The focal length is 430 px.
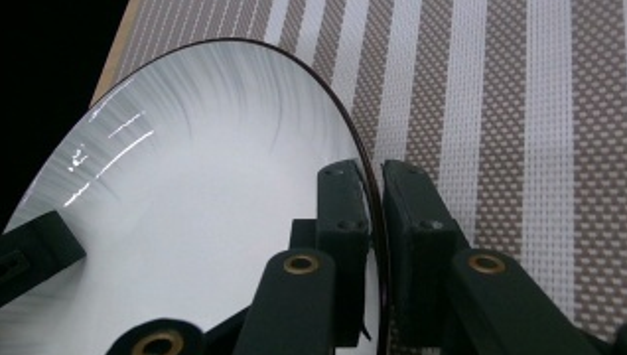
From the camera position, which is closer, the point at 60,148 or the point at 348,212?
the point at 348,212

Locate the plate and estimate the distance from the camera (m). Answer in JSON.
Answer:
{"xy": [204, 192], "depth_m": 0.170}

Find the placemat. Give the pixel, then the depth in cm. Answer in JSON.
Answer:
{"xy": [527, 83], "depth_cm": 11.1}

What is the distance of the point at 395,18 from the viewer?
0.149m

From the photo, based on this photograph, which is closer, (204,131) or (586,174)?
(586,174)

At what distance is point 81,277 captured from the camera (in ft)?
0.618

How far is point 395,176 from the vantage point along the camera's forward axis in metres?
0.091

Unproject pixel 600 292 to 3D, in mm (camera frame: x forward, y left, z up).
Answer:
(87, -60, -24)

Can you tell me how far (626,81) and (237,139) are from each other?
0.125m

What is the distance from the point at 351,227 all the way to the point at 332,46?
109 millimetres

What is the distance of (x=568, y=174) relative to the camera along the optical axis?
98 mm

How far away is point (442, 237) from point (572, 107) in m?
0.058

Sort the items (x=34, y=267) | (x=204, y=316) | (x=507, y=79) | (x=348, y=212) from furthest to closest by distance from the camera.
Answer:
(x=34, y=267)
(x=204, y=316)
(x=507, y=79)
(x=348, y=212)

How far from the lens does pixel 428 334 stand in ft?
0.254

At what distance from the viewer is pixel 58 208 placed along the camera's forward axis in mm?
192

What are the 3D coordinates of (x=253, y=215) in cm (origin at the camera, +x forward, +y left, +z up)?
(14.9, 2.0, -1.3)

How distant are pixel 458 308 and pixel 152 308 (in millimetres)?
134

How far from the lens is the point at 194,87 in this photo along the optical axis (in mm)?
173

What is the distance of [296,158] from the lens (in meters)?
0.140
